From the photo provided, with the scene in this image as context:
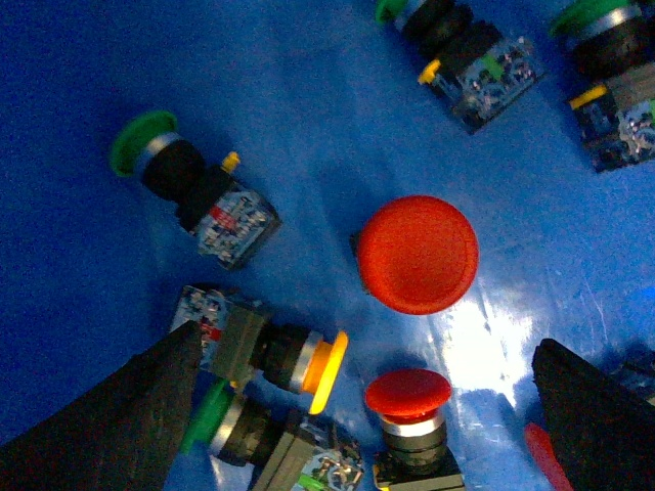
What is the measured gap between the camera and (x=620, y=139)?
0.173m

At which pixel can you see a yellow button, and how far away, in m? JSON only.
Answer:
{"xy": [325, 371], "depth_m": 0.166}

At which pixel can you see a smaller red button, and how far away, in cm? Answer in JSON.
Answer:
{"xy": [408, 393], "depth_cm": 17.0}

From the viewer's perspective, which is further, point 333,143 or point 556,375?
point 333,143

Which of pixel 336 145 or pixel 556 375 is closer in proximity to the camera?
pixel 556 375

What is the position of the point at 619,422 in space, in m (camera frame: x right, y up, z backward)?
(0.053, -0.031, -0.073)

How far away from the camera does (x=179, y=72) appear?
204mm

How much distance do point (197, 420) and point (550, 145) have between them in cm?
20.6

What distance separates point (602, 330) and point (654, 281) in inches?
1.34

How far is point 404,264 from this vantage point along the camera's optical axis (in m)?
0.124

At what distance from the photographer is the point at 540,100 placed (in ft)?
0.647

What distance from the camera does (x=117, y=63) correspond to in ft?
0.673

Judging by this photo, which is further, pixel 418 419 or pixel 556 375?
pixel 418 419

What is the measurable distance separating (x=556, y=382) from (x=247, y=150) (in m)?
0.162

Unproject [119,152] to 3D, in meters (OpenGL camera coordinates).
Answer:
(-0.088, 0.041, -0.171)

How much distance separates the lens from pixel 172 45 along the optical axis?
0.206 m

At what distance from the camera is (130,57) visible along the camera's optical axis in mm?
206

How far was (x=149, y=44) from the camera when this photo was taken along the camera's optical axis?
0.678 feet

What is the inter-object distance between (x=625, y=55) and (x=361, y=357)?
0.173 m

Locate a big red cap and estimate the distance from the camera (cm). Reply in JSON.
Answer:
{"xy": [419, 255], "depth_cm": 12.5}
